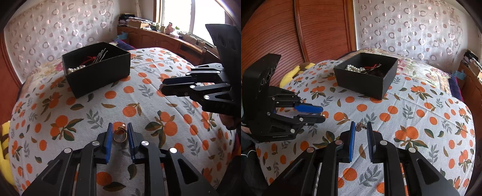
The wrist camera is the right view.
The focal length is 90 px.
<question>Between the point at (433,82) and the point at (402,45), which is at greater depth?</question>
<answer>The point at (402,45).</answer>
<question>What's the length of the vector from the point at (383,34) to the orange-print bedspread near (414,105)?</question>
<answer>2.038 m.</answer>
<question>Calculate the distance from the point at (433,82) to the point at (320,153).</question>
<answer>0.985 m.</answer>
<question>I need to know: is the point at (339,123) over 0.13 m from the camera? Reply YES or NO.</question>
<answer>YES.</answer>
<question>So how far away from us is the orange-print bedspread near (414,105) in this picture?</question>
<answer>0.180 m.</answer>
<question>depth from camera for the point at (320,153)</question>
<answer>0.069 m.</answer>
